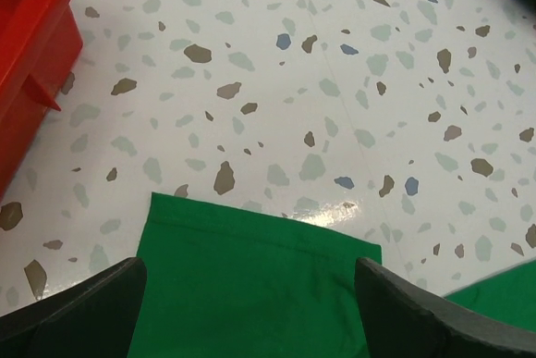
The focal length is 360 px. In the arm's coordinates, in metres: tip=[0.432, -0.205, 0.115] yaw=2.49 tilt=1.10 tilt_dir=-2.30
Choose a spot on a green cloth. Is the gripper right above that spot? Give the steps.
Green cloth: at (249, 336)
Spot straight below the gripper: (231, 278)
Error right in the image ≈ 0.013 m
Error up in the image ≈ -0.038 m
Image right, in the arm's axes = (cos(yaw), sin(yaw)) = (cos(2.49), sin(2.49)) = (-0.795, 0.606)
Image up, in the arm's axes = (-sin(yaw), cos(yaw)) = (-0.606, -0.795)
Move = error right × image right + error up × image up = 0.013 × (-0.795, 0.606) + (-0.038) × (-0.606, -0.795) = (0.013, 0.038) m
Target = tip + move = (0.432, -0.205) + (0.013, 0.038) = (0.445, -0.167) m
Distance to move = √(0.013² + 0.038²) = 0.040 m
Lined up (within 0.02 m)? 0.040 ≥ 0.02, so no
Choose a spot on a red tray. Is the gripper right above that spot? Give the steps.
Red tray: at (23, 35)
Spot straight below the gripper: (231, 278)
Error right in the image ≈ -0.111 m
Error up in the image ≈ 0.111 m
Image right, in the arm's axes = (cos(yaw), sin(yaw)) = (cos(2.49), sin(2.49)) = (-0.795, 0.606)
Image up, in the arm's axes = (-sin(yaw), cos(yaw)) = (-0.606, -0.795)
Move = error right × image right + error up × image up = -0.111 × (-0.795, 0.606) + 0.111 × (-0.606, -0.795) = (0.021, -0.156) m
Target = tip + move = (0.432, -0.205) + (0.021, -0.156) = (0.453, -0.361) m
Distance to move = √(0.021² + (-0.156)²) = 0.157 m
Lined up (within 0.02 m)? 0.157 ≥ 0.02, so no
